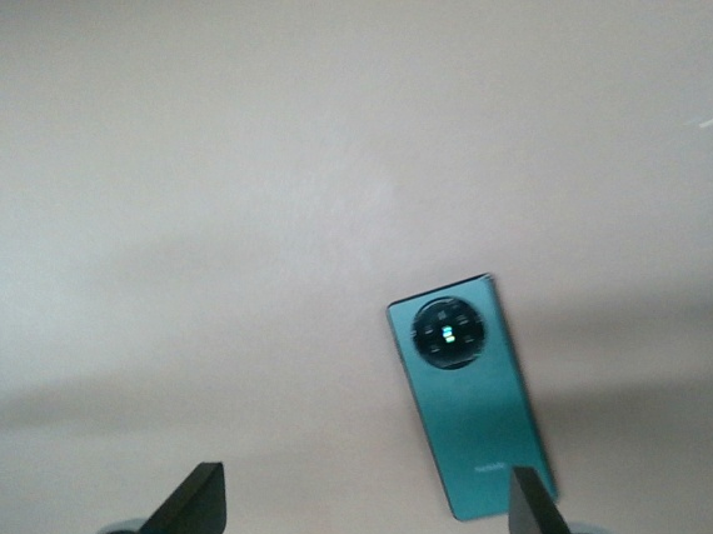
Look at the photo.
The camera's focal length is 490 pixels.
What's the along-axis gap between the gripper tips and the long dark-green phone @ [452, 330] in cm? 15.2 cm
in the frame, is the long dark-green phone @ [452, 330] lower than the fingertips no
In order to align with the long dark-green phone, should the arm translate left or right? right
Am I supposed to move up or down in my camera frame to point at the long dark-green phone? up
